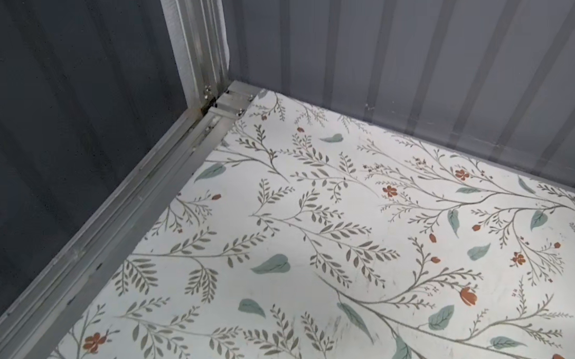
- I'd like the distance from the camera to the spot at pixel (87, 62). (Unit: metres) Round it.
= 0.36
- I'd like the distance from the camera to the spot at pixel (519, 242). (Unit: metres) Round it.
= 0.31
- I'd like the distance from the camera to the spot at pixel (67, 118). (Unit: metres) Round it.
= 0.35
- I'd like the distance from the camera to the spot at pixel (408, 273). (Unit: metres) Round it.
= 0.30
- I'd like the distance from the camera to the spot at pixel (82, 161). (Unit: metres) Round it.
= 0.37
- I'd like the distance from the camera to the spot at pixel (423, 96). (Unit: metres) Round it.
= 0.41
- For this image, is the spot at pixel (444, 220) less than 0.19 m away from the camera?
= no
